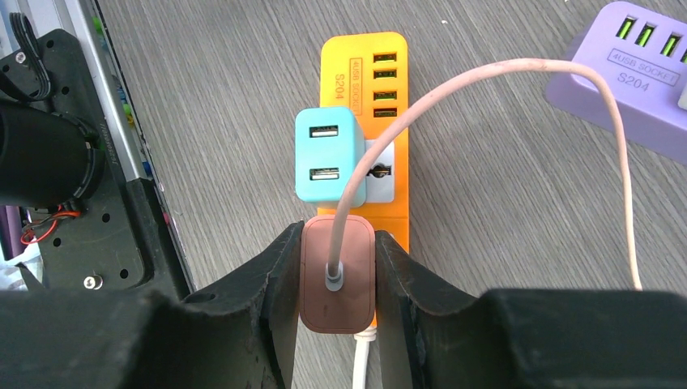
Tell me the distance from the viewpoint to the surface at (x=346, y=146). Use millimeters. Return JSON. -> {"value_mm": 143}
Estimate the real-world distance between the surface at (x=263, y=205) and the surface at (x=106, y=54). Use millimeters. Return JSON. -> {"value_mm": 170}
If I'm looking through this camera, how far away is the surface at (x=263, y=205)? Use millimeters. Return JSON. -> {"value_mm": 226}
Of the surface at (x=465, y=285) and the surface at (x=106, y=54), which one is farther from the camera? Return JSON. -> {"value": "surface at (x=106, y=54)"}
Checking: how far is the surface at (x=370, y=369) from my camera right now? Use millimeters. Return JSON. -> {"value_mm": 204}
